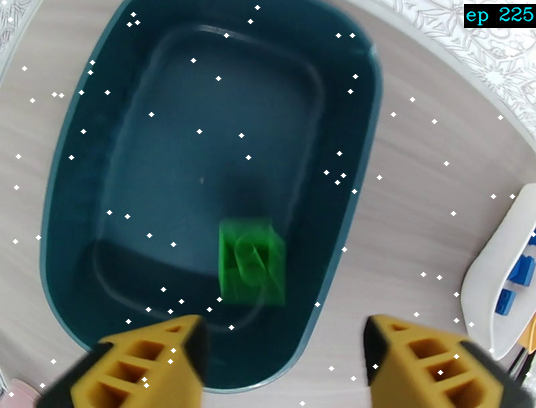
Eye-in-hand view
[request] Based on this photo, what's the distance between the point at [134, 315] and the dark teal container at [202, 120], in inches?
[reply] roughly 5.8 in
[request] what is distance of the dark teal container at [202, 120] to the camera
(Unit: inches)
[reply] Estimated at 7.1 in.
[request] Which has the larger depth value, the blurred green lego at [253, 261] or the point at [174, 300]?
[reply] I think the point at [174, 300].
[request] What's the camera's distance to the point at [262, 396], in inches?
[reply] I'd estimate 8.3 in.
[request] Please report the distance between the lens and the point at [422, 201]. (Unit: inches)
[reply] About 9.2 in.
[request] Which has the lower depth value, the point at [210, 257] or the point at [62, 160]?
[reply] The point at [62, 160].
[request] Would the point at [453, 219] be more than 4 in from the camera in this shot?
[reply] yes
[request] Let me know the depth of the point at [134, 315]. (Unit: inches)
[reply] 6.7 in, roughly.
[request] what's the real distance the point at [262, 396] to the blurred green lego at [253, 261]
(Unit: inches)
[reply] That's roughly 6.1 in.
